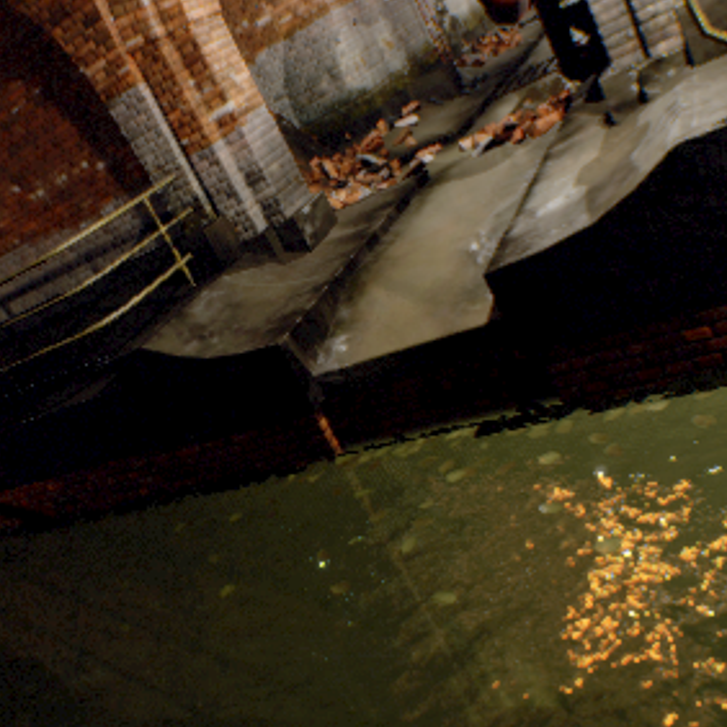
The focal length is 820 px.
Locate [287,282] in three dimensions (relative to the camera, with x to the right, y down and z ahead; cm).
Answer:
(-78, -77, 782)

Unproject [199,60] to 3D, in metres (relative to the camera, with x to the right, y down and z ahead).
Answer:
(-1.65, -2.96, 7.97)

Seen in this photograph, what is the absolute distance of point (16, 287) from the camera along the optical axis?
1009 centimetres

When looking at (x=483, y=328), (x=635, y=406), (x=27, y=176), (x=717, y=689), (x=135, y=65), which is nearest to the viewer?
(x=635, y=406)

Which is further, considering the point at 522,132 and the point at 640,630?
the point at 522,132

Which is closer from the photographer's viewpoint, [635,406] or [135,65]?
[635,406]

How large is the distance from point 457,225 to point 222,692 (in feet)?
18.5

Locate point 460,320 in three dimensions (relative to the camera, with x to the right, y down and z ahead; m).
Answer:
(0.64, -0.30, 6.18)

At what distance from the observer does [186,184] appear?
8.40 meters

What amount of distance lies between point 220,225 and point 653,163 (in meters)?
4.57

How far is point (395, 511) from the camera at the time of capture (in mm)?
7192

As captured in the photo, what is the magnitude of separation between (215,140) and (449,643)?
533 centimetres

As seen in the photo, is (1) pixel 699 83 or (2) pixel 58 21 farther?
(2) pixel 58 21

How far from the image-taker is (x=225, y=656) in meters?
8.69

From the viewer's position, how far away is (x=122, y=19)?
778 centimetres

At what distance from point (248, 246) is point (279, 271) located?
1.99ft

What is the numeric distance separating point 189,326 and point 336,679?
3871mm

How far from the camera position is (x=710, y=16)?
6118 millimetres

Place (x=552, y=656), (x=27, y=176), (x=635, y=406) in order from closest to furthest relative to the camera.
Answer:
(x=635, y=406) → (x=552, y=656) → (x=27, y=176)

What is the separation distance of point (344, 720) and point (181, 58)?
22.7 feet

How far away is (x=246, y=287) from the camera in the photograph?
7.87 meters

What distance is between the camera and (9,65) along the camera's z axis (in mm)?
8552

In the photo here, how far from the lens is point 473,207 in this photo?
7809 mm
